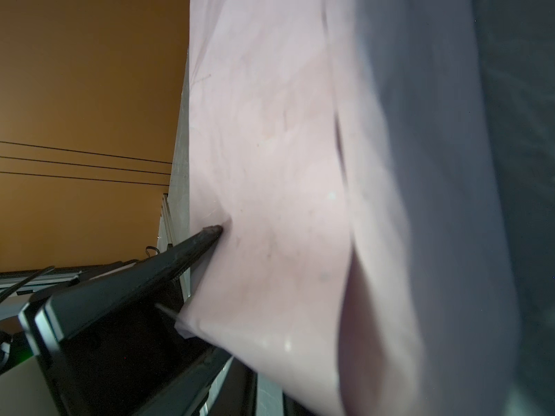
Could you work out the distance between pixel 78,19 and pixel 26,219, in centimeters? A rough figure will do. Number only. 50
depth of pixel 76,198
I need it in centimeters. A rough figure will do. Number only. 63
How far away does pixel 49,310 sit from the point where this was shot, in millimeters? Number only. 102
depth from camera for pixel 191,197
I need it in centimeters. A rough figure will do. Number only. 15
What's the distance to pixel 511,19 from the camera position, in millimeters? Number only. 85
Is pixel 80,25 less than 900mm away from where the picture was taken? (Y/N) Y
